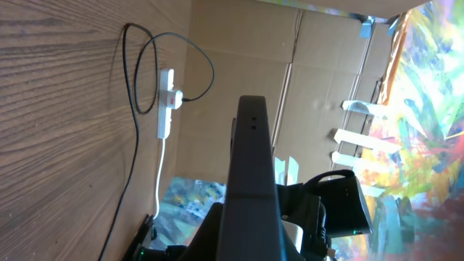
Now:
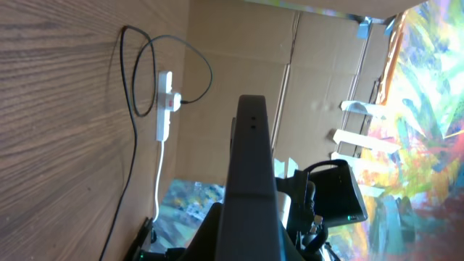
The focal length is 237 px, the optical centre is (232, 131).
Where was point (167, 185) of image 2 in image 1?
[167, 183]
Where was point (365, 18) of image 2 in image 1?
[368, 17]
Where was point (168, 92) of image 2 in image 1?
[170, 89]
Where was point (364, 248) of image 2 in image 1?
[363, 247]
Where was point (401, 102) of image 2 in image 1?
[403, 102]
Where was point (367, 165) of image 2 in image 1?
[367, 165]
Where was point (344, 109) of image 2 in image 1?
[345, 109]
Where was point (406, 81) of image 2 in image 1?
[408, 81]
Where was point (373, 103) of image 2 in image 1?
[375, 103]
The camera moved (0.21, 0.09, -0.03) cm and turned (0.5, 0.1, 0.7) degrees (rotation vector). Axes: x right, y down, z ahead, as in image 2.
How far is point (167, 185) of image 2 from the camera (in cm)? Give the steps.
Same point in image 1: (167, 183)
Lens distortion: small
With the camera's turn undone = (167, 183) rotated by (-0.5, -0.1, -0.7) degrees = (167, 186)
Disparity in y = 186 - 185 = 1 px, too small to triangulate
Depth ≈ 97.7 cm
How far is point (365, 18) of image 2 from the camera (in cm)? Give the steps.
Same point in image 1: (368, 17)
Lens distortion: small
With the camera's turn undone = (368, 17) rotated by (-0.5, -0.1, -0.7) degrees = (366, 18)
Disparity in x = 366 - 365 = 1 px, too small to triangulate
Depth ≈ 97.9 cm
